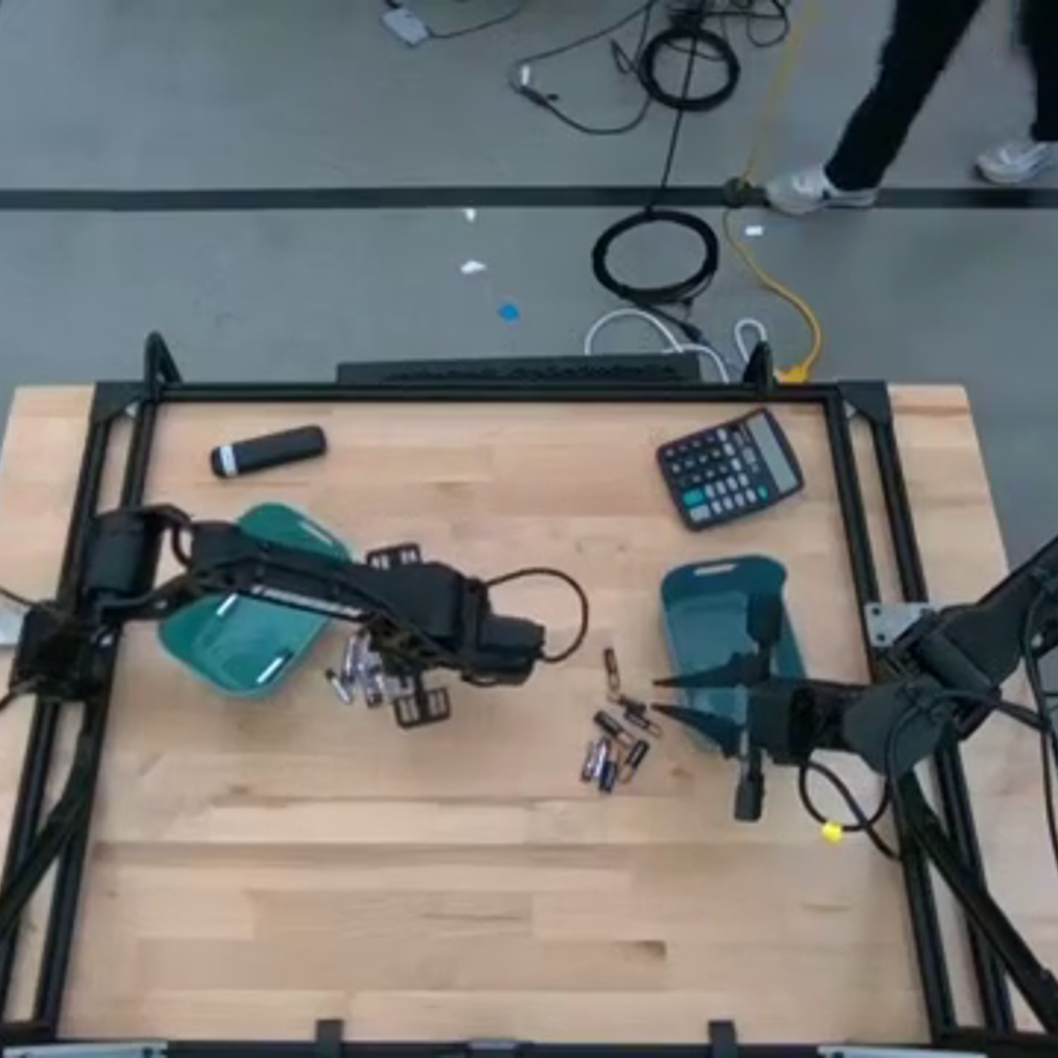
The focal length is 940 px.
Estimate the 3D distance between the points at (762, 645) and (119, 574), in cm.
51.7
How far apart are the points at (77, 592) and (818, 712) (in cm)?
57.8
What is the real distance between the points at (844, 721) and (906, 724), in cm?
8.1
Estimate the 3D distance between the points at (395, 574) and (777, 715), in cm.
31.3
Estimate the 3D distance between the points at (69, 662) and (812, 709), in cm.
67.2
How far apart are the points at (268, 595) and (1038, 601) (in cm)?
58.8
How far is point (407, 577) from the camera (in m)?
0.762
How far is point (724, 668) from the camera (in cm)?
77.2
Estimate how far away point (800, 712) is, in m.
0.711
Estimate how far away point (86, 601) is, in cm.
70.6
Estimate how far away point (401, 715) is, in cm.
92.7
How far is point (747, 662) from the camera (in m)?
0.767
